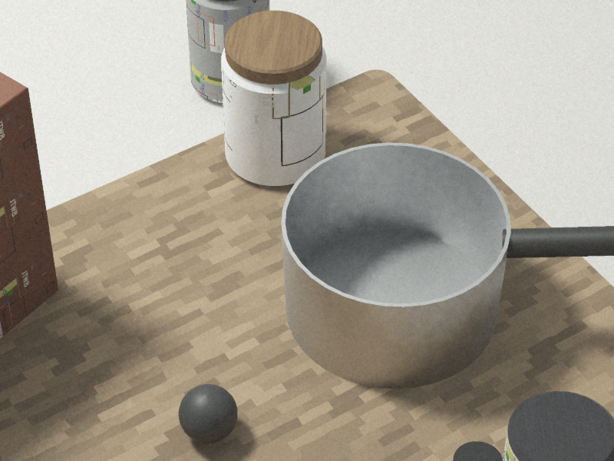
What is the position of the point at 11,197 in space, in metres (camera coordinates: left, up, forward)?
(0.214, 0.024, 1.272)

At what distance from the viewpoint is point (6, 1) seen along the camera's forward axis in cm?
163.3

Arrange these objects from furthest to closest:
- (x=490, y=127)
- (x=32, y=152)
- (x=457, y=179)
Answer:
(x=490, y=127)
(x=457, y=179)
(x=32, y=152)

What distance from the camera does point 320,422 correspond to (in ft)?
4.23

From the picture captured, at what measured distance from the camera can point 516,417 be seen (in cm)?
115.5

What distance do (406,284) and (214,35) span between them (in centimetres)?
27.5

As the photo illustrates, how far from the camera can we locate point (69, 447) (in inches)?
50.13

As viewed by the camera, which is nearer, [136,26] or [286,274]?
[286,274]

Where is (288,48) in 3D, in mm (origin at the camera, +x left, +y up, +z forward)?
(14, 144, 1389)

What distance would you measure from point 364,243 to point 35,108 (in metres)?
0.33

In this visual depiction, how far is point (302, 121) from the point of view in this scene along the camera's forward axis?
1411 millimetres

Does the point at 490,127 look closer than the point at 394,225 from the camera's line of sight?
No

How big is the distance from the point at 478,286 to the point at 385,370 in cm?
9.8

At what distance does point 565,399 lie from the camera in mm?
1165

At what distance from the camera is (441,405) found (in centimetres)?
130.1

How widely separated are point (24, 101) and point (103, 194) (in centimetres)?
23.3

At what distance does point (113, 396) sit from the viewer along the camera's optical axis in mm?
1307
